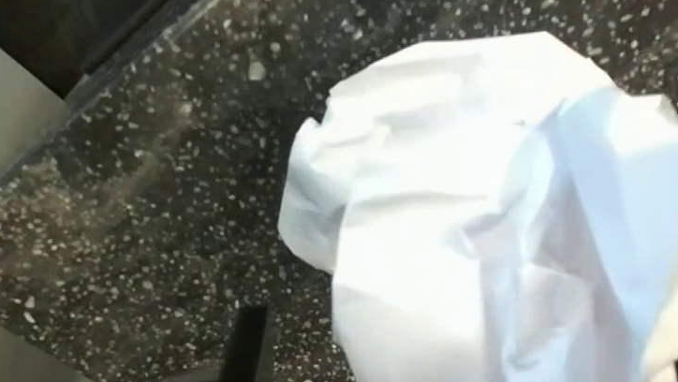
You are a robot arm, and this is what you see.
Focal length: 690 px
- Depth check: which is nearer the camera, point <464, 15> or point <43, 315>?
- The nearer one is point <464, 15>.
- Depth check: which is nearer the camera, point <228, 365> or point <296, 81>?
- The nearer one is point <228, 365>.
- What distance separates point <664, 53> from the camera, in millimetres? No need to be exact.
- Somewhere near 208 millimetres.
- Compute the depth of point <70, 197> in camera coordinates. Use millimetres. No need to be exact.
- It's roughly 209 millimetres from the lens.
